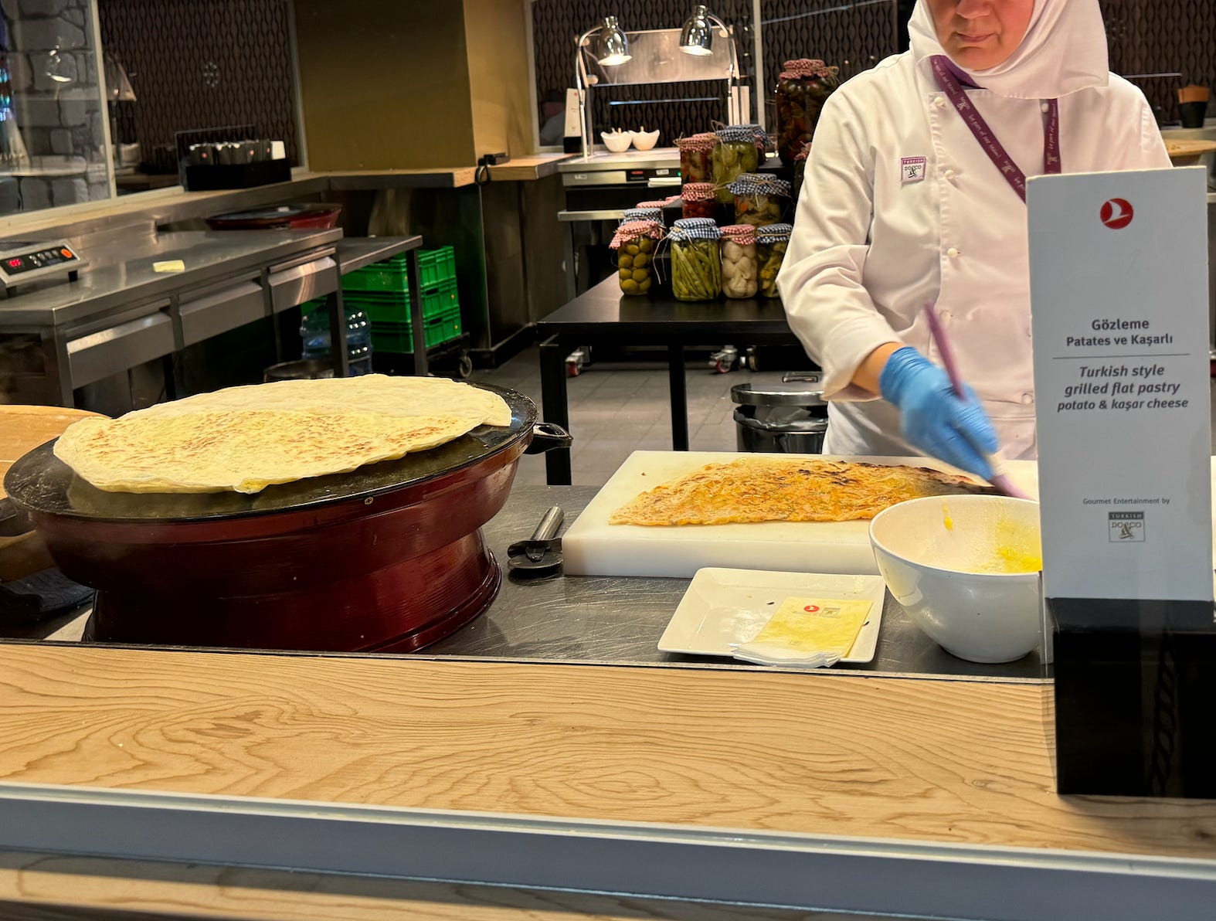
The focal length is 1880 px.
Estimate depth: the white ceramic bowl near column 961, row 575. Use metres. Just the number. 1.56
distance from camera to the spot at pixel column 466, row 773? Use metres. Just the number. 1.31
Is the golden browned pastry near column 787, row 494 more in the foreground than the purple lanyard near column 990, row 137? Yes
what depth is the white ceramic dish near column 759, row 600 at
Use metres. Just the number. 1.78
